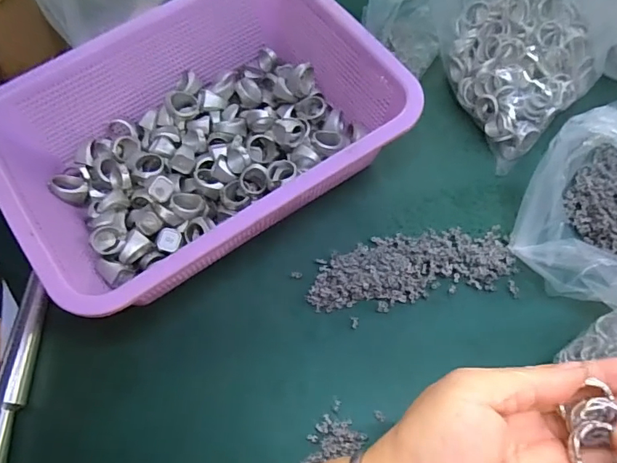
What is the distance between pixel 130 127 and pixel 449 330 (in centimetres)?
32.6

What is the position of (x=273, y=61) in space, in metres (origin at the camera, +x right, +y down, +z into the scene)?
(-0.033, -0.161, 0.471)

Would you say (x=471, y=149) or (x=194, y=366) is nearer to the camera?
(x=194, y=366)

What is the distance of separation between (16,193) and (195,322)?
0.157 m

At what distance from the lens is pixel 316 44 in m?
0.444

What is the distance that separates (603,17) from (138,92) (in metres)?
0.446

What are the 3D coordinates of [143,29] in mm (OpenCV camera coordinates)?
(-143, -173, 431)

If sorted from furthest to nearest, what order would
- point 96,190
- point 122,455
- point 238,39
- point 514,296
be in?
point 238,39
point 96,190
point 514,296
point 122,455

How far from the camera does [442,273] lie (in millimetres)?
380

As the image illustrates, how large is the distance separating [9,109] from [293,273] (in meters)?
0.252

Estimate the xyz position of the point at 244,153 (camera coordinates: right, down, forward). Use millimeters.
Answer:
(-51, -62, 394)

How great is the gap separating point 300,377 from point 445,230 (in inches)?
6.82

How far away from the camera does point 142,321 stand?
0.367 metres

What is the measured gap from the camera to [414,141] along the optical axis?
0.445m

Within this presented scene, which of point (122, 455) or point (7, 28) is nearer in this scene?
point (122, 455)

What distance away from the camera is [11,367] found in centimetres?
34.8

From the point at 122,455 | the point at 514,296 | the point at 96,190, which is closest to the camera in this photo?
the point at 122,455

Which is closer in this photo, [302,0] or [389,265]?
[389,265]

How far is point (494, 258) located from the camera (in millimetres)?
384

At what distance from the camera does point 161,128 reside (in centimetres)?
44.0

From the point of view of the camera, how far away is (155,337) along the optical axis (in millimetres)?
364

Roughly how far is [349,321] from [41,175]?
27.4cm

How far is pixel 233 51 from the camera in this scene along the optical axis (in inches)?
18.44
